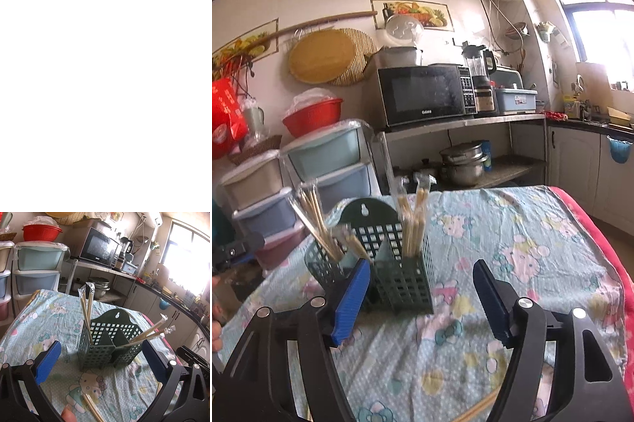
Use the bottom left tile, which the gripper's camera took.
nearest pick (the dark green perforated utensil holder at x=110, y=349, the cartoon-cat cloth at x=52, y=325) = dark green perforated utensil holder
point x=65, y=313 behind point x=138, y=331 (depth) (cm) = 12.1
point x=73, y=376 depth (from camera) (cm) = 21.0
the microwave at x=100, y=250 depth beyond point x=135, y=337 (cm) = 41.7
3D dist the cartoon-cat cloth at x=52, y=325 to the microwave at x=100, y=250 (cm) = 68.9
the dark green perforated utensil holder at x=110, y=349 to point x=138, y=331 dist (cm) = 12.7
